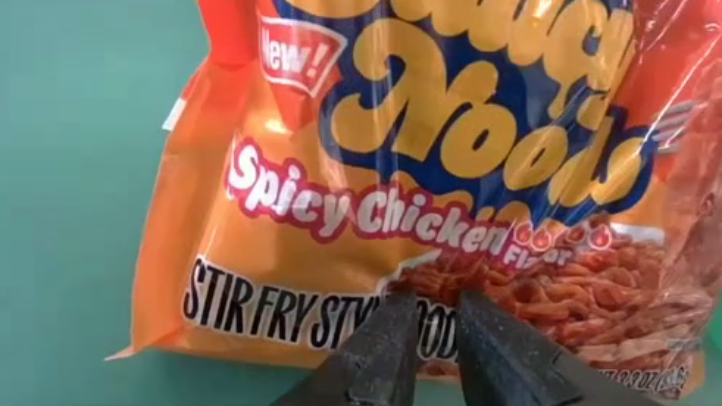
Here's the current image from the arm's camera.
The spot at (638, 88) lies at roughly 87 millimeters from the camera.
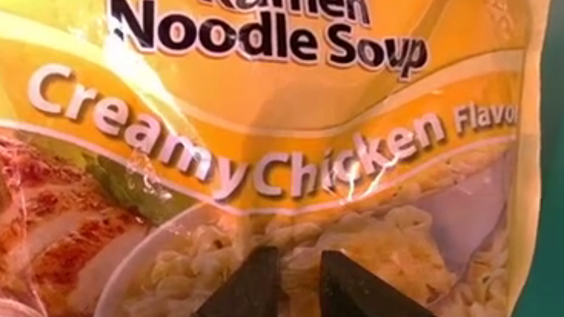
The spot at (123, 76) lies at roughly 94 millimeters from the camera.
